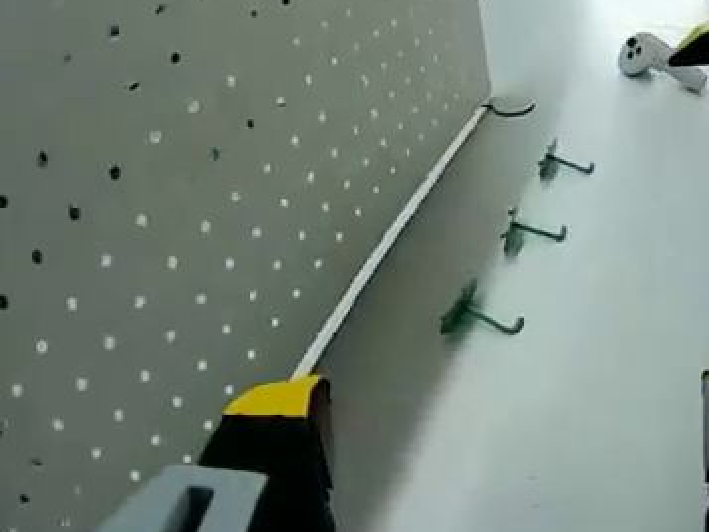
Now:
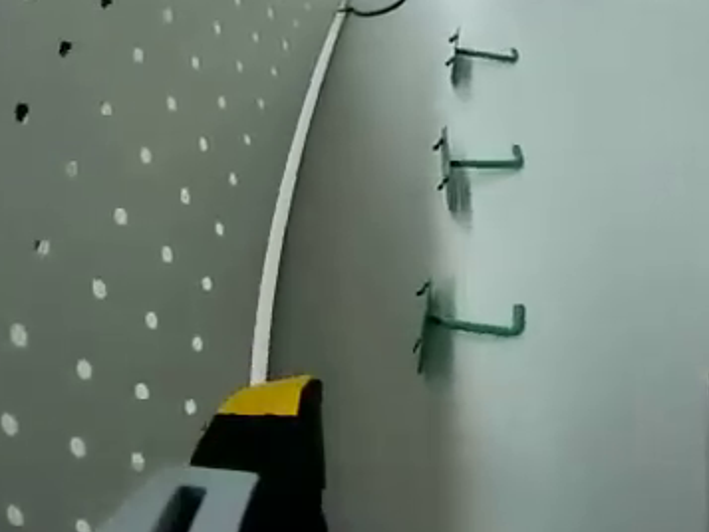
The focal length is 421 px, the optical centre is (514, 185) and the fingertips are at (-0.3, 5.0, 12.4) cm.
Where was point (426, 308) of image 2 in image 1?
[462, 297]
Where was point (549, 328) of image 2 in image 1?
[543, 336]
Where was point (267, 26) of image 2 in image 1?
[403, 90]
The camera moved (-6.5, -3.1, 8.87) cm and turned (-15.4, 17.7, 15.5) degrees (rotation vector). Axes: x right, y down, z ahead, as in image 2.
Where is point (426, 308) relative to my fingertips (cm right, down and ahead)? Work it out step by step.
Match in image 1: (462, 297)
Lens distortion: small
With the camera's turn undone = (462, 297) rotated by (15.4, -17.7, -15.5) degrees = (345, 214)
Shift in y = 214 - 308 = -94 px
Pixels from centre = 214 - 185 = 29 px
Depth = (focal length · move down - pixels from centre · move ahead) / shift = (421 · (-3.1) - 29 · 8.87) / (-94) = (-1305.1 - 257.23) / (-94) = -1562.33 / (-94) = 16.6 cm
Right of the camera ≈ -3.6 cm
Down from the camera ≈ 5.1 cm
Offset = (right, down, depth) - fingertips = (-3.6, 5.1, 16.6) - (-0.3, 5.0, 12.4) = (-3.3, 0.1, 4.2) cm
If I closed now, would that point be between the fingertips? no
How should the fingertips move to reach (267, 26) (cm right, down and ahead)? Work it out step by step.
Match in image 1: (403, 90)
Lens distortion: too large to triangulate
Depth ≈ 19.9 cm
Right of the camera ≈ -14.2 cm
Down from the camera ≈ -9.1 cm
Offset = (right, down, depth) - fingertips = (-14.2, -9.1, 19.9) - (-0.3, 5.0, 12.4) = (-13.9, -14.1, 7.5) cm
If I closed now, would that point be between the fingertips? no
